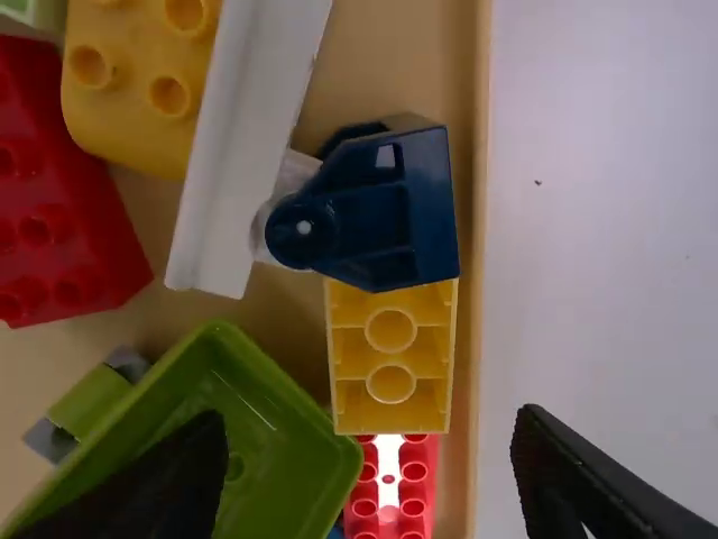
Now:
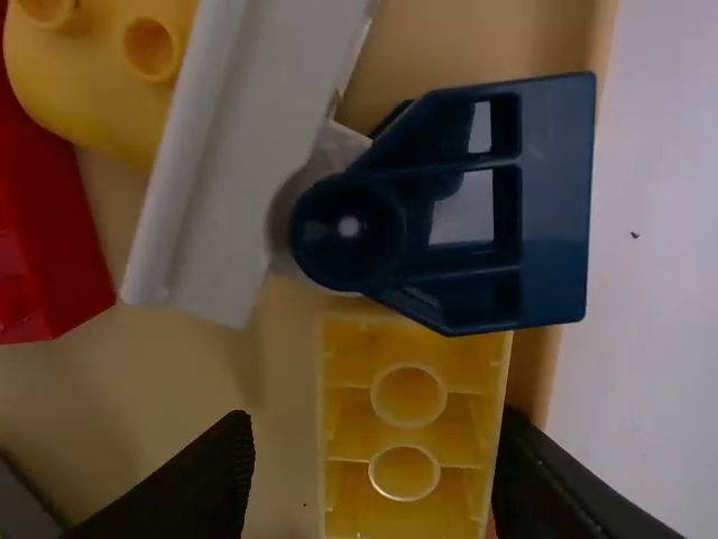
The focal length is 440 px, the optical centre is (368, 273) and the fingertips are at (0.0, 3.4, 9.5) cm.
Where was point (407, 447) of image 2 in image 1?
[391, 366]
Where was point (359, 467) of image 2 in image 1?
[359, 383]
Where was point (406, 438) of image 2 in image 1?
[391, 360]
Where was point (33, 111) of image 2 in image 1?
[83, 144]
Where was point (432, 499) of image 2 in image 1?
[411, 400]
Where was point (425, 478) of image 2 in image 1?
[406, 387]
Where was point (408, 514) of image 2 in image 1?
[396, 412]
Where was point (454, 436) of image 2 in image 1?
[424, 356]
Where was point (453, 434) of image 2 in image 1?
[423, 355]
